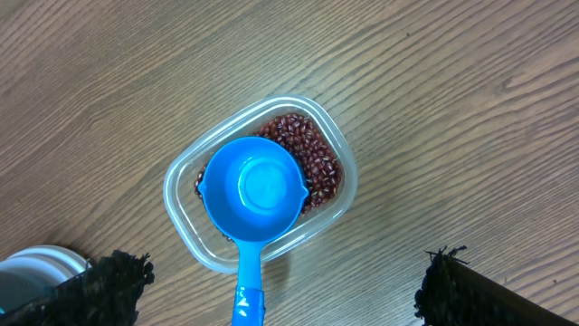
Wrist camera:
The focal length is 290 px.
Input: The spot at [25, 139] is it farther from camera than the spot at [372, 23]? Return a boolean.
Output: True
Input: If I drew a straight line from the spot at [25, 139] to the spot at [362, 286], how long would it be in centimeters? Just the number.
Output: 42.9
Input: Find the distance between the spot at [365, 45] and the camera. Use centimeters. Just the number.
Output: 29.9
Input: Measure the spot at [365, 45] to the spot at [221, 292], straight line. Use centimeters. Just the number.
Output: 30.6
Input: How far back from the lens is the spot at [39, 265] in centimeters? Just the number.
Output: 30.9
